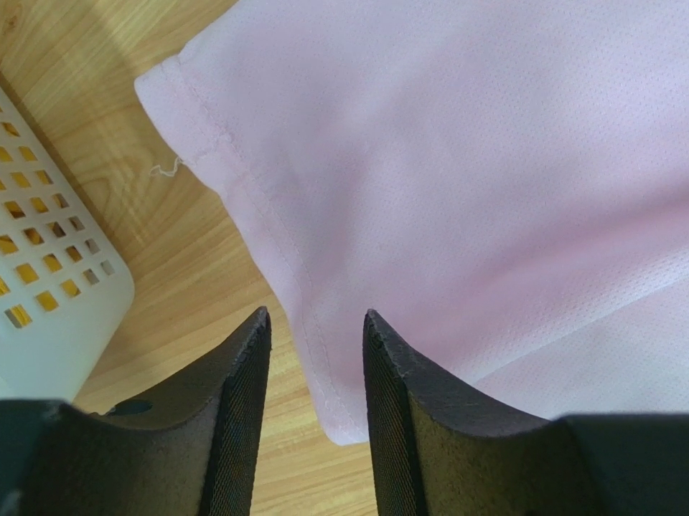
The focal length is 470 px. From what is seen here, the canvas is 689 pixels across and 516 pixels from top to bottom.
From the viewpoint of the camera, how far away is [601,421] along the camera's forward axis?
0.034m

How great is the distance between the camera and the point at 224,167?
181 mm

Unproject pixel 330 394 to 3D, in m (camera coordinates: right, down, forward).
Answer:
(-0.006, 0.060, 0.205)

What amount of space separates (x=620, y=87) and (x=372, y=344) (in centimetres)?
11.0

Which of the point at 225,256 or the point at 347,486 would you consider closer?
the point at 225,256

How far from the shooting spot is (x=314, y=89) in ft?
0.538

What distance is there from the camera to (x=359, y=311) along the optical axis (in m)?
0.191

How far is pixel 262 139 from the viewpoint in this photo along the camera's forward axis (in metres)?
0.174

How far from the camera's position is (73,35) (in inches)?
6.84

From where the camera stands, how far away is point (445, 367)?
191 millimetres

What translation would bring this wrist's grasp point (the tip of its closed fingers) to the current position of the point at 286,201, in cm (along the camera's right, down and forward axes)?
(-1.3, -4.3, 3.2)

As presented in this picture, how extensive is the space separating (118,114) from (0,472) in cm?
18.2

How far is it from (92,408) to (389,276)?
181 mm

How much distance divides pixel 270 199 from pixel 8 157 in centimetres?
9.5

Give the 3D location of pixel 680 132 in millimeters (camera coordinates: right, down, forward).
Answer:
(103, -38, 148)

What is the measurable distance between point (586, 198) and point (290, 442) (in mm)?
165

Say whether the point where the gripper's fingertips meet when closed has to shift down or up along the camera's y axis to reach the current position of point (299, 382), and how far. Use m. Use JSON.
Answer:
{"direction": "down", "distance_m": 0.036}

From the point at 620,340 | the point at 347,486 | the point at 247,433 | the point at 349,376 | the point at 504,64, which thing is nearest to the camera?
the point at 247,433

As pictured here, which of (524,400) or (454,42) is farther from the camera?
(524,400)

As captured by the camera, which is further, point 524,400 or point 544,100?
point 524,400

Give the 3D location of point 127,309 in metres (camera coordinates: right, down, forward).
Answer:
(-0.093, 0.022, 0.194)

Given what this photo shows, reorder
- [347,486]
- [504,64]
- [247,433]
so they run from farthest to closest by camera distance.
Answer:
1. [347,486]
2. [504,64]
3. [247,433]

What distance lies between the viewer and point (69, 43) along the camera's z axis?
17.5cm

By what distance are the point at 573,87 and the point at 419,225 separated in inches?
2.56

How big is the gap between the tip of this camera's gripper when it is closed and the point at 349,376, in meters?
0.062

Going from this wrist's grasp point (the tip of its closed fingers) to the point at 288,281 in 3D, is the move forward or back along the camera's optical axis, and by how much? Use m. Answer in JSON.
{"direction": "forward", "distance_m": 0.044}

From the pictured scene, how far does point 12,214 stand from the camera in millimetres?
145
